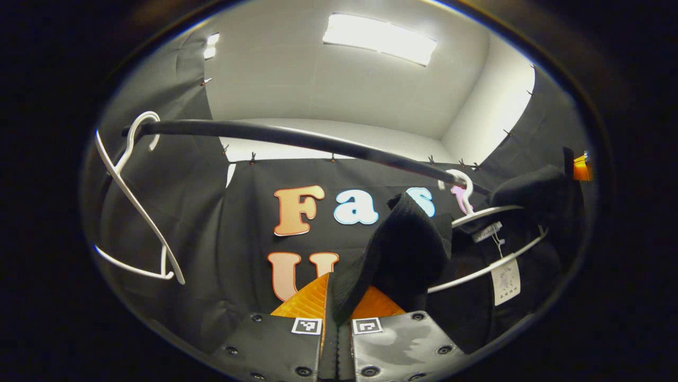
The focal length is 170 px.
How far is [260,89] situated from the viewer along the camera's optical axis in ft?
4.45

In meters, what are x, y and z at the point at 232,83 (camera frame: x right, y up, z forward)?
(-1.138, 1.334, 1.158)

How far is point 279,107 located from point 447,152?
2197 millimetres

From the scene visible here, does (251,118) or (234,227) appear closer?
(234,227)

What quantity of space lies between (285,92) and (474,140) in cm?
221.7

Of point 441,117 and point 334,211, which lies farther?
point 441,117

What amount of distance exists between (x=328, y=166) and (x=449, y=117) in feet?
6.72

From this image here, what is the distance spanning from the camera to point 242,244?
70.4 centimetres

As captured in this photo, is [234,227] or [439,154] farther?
[439,154]

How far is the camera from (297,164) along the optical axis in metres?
1.06

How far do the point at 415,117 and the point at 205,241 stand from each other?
2.50 m

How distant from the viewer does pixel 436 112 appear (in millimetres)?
1735

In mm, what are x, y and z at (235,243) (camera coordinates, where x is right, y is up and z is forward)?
(-507, -279, 694)

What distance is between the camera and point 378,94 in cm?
158.3

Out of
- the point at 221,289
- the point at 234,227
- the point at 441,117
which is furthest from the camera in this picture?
the point at 441,117

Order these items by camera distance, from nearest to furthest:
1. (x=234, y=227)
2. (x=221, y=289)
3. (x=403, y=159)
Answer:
1. (x=403, y=159)
2. (x=221, y=289)
3. (x=234, y=227)

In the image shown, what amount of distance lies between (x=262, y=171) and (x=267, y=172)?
0.135 ft

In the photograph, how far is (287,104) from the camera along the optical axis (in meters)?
1.64

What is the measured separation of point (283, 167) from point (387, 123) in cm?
162.4

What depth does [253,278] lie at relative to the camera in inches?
24.39

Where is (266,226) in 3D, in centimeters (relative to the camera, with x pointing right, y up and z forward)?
(-35.5, -18.5, 76.4)

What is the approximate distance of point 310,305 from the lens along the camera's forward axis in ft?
0.26

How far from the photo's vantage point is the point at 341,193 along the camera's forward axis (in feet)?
3.00
